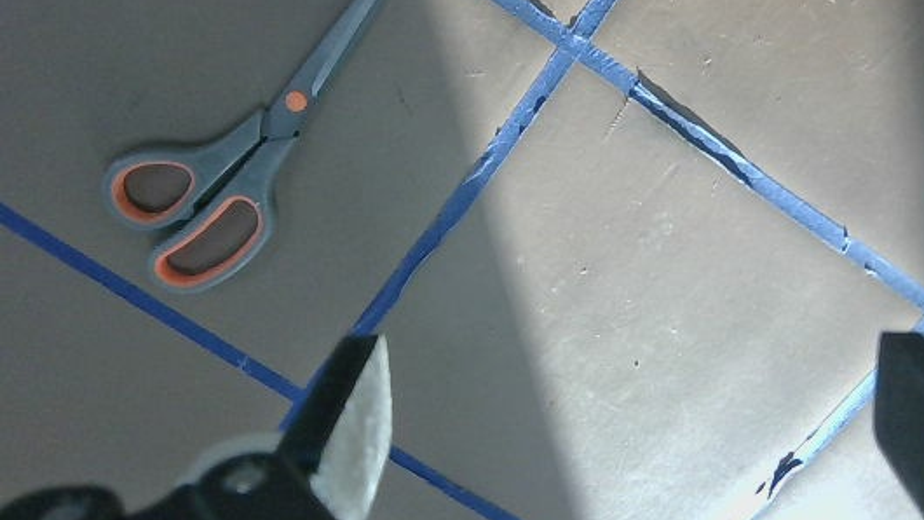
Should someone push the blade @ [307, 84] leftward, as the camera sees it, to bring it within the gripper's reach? No
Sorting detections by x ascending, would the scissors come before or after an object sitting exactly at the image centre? Before
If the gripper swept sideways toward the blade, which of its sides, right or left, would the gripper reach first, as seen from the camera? Right
